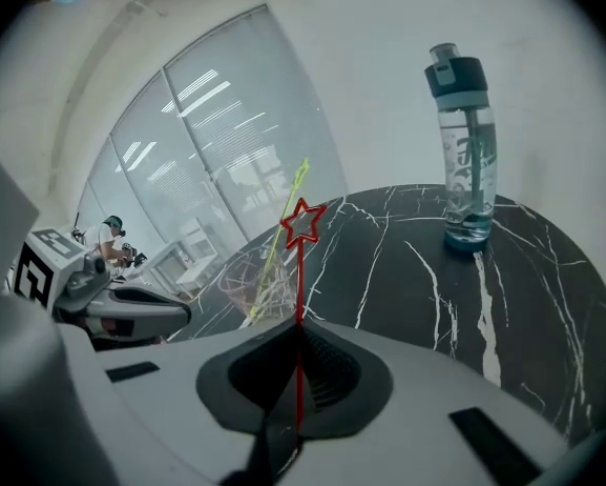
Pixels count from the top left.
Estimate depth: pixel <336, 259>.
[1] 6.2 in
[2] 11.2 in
[2] 11.2 in
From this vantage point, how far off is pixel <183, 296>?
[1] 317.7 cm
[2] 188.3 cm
[2] 188.3 cm
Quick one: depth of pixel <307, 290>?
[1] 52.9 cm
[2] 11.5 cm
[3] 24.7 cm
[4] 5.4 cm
[3] 24.7 cm
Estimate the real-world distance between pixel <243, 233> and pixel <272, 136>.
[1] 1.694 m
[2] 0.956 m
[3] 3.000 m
[2] 0.956 m
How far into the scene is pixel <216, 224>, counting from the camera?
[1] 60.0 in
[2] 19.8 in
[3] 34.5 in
[1] 60.0 in
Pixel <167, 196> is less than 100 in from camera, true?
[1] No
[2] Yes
[2] Yes
